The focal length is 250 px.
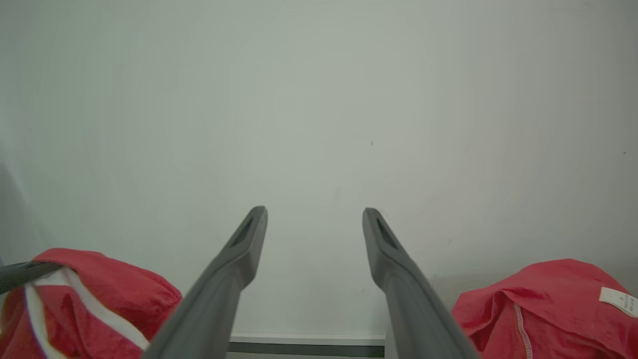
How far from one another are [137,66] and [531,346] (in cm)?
85.4

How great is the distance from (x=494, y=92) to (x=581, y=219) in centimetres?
36.3

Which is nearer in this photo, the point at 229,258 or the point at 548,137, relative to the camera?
the point at 229,258

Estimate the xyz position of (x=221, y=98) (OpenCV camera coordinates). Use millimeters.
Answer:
(-222, -226, 560)

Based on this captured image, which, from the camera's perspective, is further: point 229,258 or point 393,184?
point 393,184

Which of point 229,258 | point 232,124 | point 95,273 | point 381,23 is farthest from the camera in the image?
point 232,124

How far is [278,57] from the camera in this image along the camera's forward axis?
522 millimetres

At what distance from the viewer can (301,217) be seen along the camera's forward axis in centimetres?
61.0

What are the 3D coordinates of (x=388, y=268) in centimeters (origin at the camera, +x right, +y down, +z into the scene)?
(2.3, 2.3, 7.8)

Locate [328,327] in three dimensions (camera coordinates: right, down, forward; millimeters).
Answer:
(31, 372, 688)

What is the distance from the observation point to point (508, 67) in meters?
0.47

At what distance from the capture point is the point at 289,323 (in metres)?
0.70

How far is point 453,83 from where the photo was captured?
19.42 inches

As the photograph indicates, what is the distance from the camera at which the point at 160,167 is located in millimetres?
621

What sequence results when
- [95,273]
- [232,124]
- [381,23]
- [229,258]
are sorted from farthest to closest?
1. [232,124]
2. [381,23]
3. [95,273]
4. [229,258]

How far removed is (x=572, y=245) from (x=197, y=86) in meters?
0.95

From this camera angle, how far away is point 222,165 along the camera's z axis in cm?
60.1

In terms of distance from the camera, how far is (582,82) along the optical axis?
0.46m

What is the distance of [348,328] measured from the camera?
681mm

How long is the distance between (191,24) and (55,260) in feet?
1.75

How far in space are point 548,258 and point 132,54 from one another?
1.10 metres

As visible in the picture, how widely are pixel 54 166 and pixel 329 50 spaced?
820 millimetres

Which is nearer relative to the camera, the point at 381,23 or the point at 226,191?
the point at 381,23
